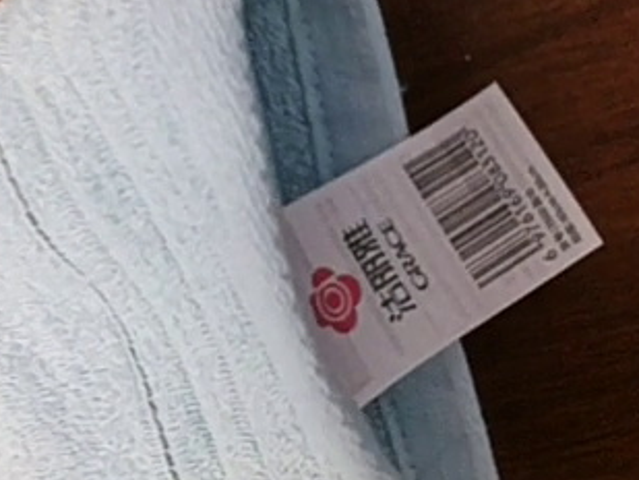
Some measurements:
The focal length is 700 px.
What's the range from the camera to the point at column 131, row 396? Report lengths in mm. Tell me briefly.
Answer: Roughly 133 millimetres.
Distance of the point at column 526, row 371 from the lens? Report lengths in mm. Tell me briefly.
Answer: It's 106 millimetres away.
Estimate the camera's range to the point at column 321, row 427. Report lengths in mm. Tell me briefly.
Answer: Approximately 99 millimetres.
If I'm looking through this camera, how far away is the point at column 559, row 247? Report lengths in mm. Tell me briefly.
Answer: Close to 100 millimetres.
